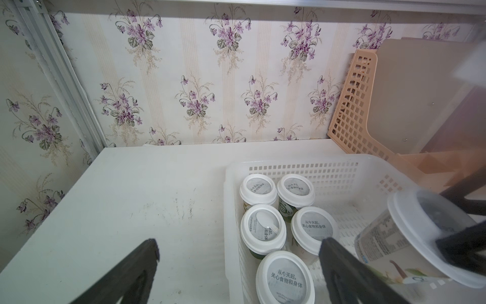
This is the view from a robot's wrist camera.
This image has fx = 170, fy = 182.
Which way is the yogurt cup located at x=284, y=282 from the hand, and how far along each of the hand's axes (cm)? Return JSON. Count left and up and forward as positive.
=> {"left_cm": -6, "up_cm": -15, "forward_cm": 6}
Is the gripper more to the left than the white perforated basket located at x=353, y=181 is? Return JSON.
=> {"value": true}
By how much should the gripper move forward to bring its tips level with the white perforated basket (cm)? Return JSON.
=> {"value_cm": 25}
